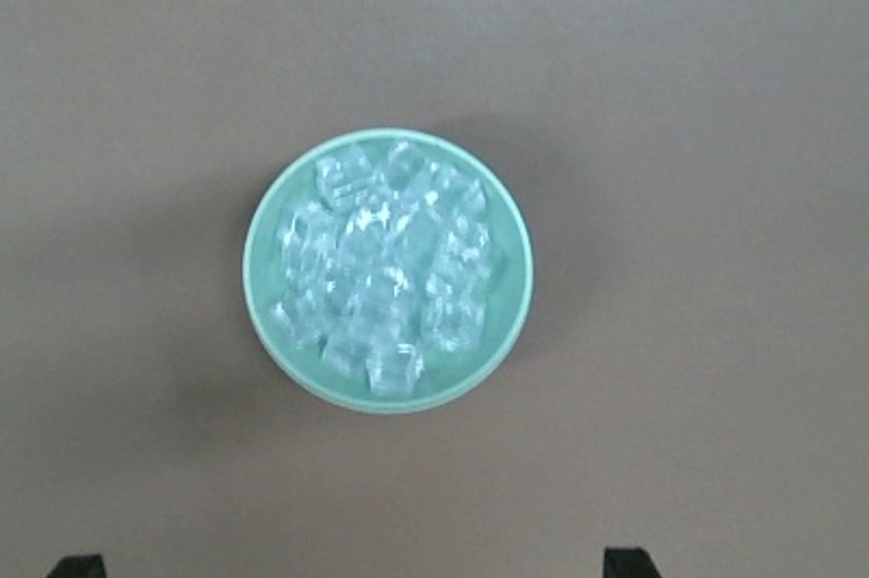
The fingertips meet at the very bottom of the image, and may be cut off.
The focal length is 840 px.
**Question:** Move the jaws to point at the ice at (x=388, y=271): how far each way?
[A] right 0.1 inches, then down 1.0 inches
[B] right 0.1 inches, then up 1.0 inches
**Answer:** B

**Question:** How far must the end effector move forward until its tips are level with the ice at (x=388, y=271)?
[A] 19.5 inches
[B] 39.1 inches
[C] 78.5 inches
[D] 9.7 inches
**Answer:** D

